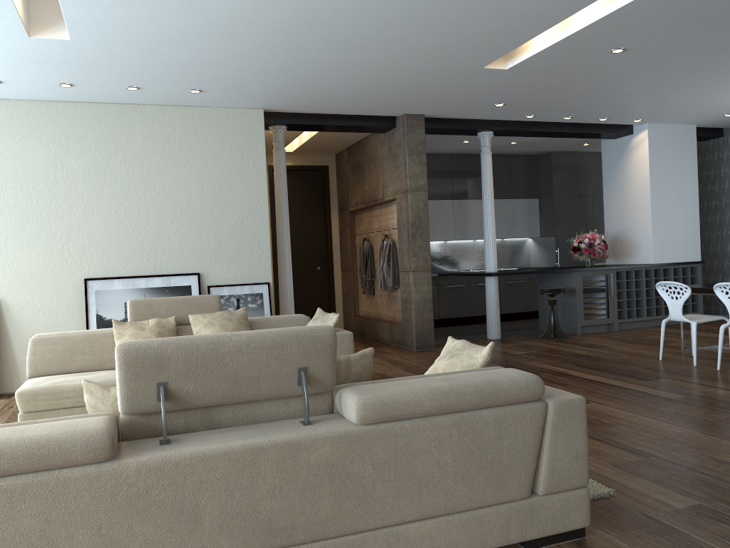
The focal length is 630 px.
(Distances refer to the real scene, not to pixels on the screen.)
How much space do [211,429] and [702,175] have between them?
34.5 ft

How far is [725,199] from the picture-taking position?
10.2 meters

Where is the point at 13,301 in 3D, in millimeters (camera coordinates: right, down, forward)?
(-3589, 280, 6450)

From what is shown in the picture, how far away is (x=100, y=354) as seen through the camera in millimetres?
5200

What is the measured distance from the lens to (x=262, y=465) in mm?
2130

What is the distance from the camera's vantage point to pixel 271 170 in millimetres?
10290

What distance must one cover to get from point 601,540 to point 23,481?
7.05 feet

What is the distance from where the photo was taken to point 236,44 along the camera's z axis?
17.0ft

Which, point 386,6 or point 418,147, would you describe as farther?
point 418,147

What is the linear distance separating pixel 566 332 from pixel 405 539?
24.1 feet

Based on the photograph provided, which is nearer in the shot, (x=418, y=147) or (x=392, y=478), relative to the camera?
(x=392, y=478)

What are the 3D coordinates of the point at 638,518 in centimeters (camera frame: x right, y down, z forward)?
(120, 107, 277)

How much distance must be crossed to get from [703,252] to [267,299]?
759cm

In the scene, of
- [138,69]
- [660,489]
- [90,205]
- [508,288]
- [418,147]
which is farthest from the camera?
[508,288]

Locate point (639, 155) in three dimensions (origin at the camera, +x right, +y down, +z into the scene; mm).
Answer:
(4091, -1767, 9412)

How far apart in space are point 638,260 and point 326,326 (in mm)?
8325

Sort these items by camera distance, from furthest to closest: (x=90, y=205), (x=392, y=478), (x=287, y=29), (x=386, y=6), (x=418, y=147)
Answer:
(x=418, y=147)
(x=90, y=205)
(x=287, y=29)
(x=386, y=6)
(x=392, y=478)

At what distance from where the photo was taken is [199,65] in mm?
5648

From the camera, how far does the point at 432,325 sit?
8.05 metres

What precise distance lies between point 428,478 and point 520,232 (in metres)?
9.78

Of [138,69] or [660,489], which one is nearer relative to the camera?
[660,489]

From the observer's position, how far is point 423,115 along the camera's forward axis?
26.3 feet

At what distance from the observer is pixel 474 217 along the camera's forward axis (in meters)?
11.3
